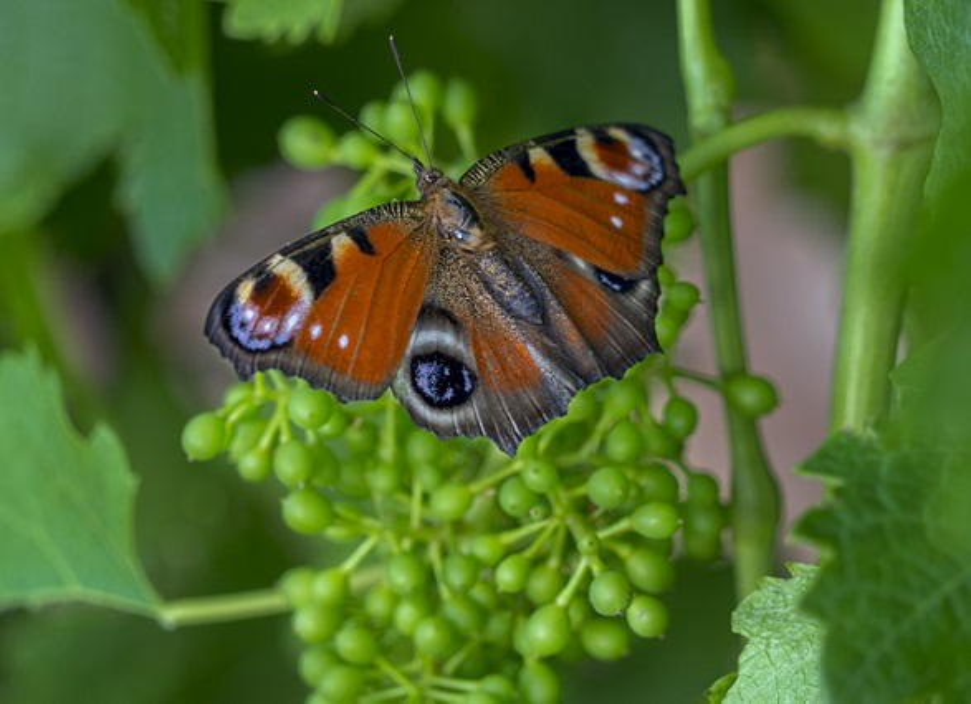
(1) Tell me how long the butterfly at (473, 286) is, end to end.
Solution: Approx. 5.1 centimetres.
